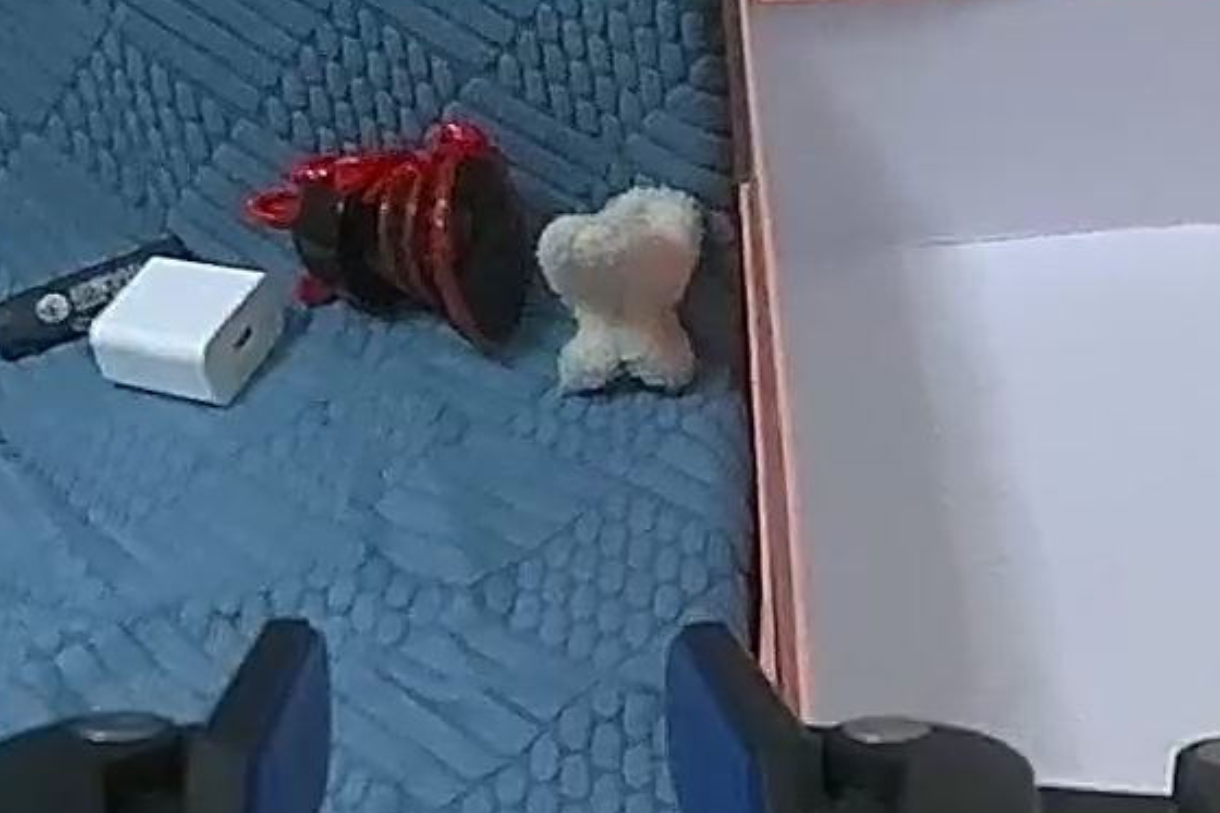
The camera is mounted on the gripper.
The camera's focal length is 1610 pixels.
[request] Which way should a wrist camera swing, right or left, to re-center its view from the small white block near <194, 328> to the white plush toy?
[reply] right
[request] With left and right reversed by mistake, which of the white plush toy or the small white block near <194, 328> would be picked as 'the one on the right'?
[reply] the small white block
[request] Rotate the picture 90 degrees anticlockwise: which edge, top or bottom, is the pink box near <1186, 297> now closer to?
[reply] top
